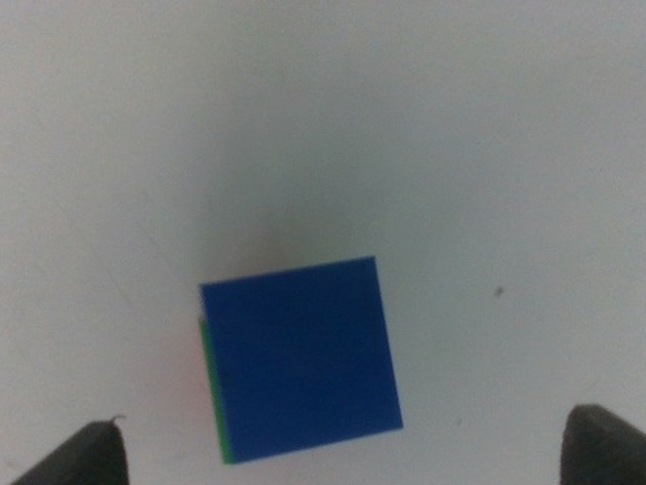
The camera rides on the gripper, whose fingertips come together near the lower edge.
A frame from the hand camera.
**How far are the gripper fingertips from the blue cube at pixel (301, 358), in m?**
0.062 meters

